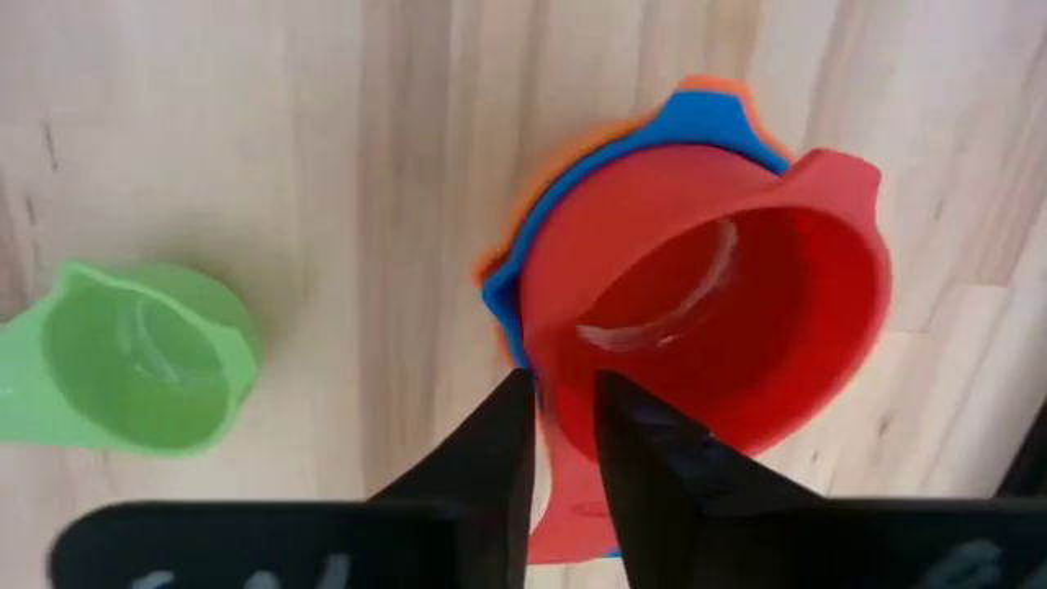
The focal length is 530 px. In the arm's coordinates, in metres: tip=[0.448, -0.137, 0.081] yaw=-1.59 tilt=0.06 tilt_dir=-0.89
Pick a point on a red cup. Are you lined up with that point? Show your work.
Red cup: pixel (720, 311)
Where the gripper would land: (571, 388)
Error right in the image ≈ 0.048 m
Error up in the image ≈ 0.001 m
Image right, in the arm's axes = (cos(yaw), sin(yaw)) = (cos(-1.59), sin(-1.59)) = (-0.019, -1.000)
Image up, in the arm's axes = (-sin(yaw), cos(yaw)) = (1.000, -0.019)
Move = error right * image right + error up * image up = 0.048 * (-0.019, -1.000) + 0.001 * (1.000, -0.019) = (0.000, -0.048) m
New position = tip + move = (0.448, -0.137) + (0.000, -0.048) = (0.448, -0.185) m
Distance to move = sqrt(0.000^2 + (-0.048)^2) = 0.048 m
Lined up (within 0.02 m)? 0.048 >= 0.02, so no
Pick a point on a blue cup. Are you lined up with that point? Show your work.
Blue cup: pixel (720, 115)
Where the gripper would land: (571, 388)
Error right in the image ≈ 0.032 m
Error up in the image ≈ 0.054 m
Image right, in the arm's axes = (cos(yaw), sin(yaw)) = (cos(-1.59), sin(-1.59)) = (-0.019, -1.000)
Image up, in the arm's axes = (-sin(yaw), cos(yaw)) = (1.000, -0.019)
Move = error right * image right + error up * image up = 0.032 * (-0.019, -1.000) + 0.054 * (1.000, -0.019) = (0.053, -0.033) m
New position = tip + move = (0.448, -0.137) + (0.053, -0.033) = (0.501, -0.170) m
Distance to move = sqrt(0.053^2 + (-0.033)^2) = 0.062 m
Lined up (within 0.02 m)? 0.062 >= 0.02, so no
